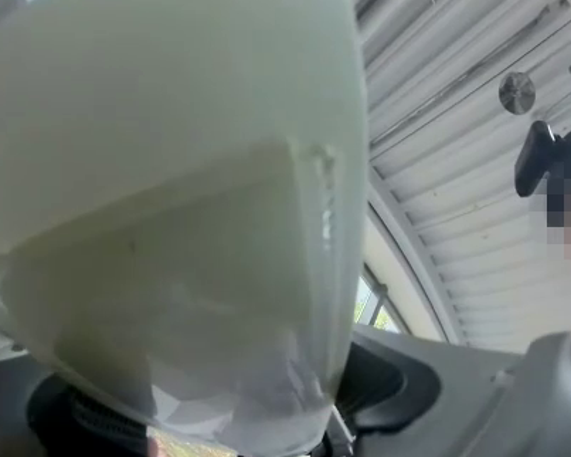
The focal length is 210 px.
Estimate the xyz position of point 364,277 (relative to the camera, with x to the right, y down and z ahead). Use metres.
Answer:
(0.713, 0.434, 1.921)

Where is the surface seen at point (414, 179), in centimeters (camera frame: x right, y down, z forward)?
(100.1, -35.6, 157.7)

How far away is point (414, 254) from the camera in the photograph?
1.666 meters

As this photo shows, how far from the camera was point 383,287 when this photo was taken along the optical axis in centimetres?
195.7

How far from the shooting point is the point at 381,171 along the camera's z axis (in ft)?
5.354

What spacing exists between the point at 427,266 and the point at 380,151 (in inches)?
38.15

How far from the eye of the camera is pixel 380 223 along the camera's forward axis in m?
1.643

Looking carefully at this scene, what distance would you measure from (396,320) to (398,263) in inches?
24.23

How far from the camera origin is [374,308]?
1.804 meters

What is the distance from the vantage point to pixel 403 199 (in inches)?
66.37

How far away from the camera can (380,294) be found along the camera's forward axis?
1.896 m

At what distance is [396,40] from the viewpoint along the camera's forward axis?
1.014 meters

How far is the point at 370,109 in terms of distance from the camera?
1.429 meters

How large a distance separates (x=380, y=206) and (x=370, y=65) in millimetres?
975

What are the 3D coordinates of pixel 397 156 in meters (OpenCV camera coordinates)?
(0.859, -0.520, 1.546)

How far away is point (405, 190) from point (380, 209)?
31.5 cm
